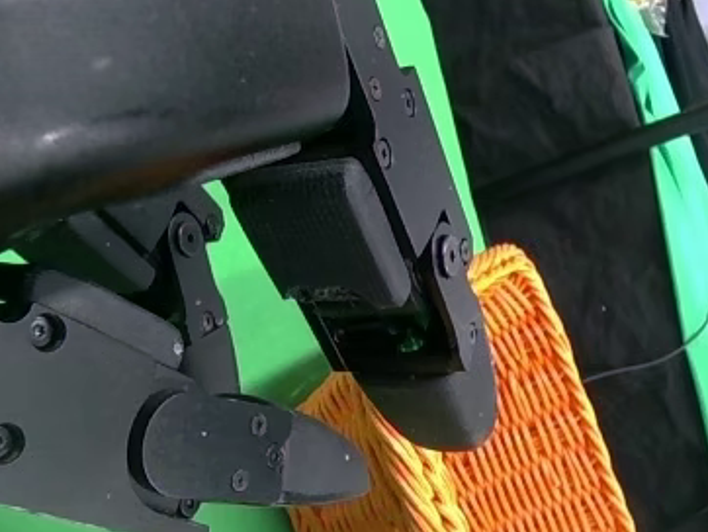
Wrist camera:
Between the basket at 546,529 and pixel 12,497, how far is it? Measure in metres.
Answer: 0.358 metres.
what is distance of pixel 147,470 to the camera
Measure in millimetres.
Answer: 107 millimetres.
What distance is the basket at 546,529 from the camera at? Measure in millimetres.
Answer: 402 millimetres.
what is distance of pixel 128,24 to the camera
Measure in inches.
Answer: 2.9 inches.
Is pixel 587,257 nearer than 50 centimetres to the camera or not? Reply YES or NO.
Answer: NO.
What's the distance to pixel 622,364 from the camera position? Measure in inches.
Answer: 33.4 inches.
